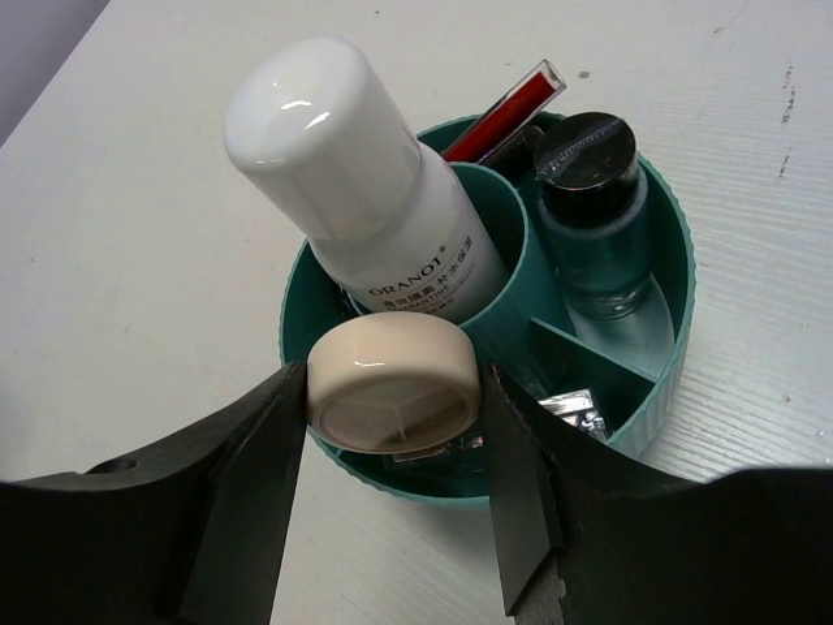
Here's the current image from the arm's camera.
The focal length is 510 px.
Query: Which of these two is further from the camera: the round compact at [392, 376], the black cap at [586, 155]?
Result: black cap
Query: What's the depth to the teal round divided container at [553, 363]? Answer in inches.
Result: 7.0
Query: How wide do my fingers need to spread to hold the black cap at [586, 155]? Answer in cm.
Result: 2.7
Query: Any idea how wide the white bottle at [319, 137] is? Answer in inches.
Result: 1.4
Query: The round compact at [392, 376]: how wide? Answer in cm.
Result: 4.4
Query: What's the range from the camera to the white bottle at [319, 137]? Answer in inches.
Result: 3.8
